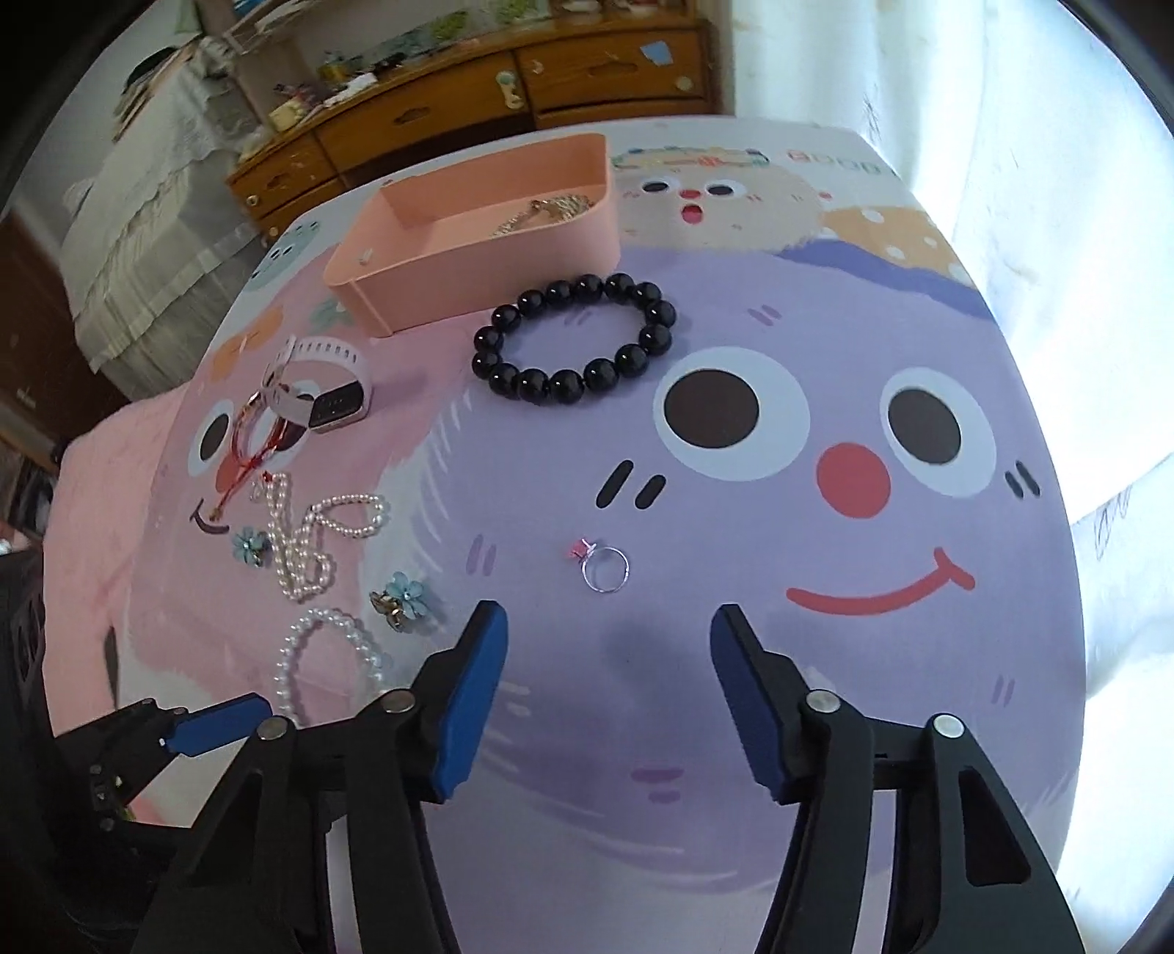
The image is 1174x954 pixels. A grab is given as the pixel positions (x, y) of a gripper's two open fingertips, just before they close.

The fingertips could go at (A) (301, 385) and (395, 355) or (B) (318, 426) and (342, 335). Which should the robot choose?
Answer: B

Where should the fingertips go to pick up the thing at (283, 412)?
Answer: [[265, 405], [378, 363]]

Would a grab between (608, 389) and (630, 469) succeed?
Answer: No

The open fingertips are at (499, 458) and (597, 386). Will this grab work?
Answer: No

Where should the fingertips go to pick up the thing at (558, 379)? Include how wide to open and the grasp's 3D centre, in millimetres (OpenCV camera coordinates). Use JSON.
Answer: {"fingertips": [[581, 360], [594, 419]], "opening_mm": 34, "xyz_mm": [-8, -51, 193]}

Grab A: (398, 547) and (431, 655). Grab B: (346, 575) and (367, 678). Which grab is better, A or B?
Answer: A

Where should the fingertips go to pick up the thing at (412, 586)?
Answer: [[371, 623], [438, 584]]

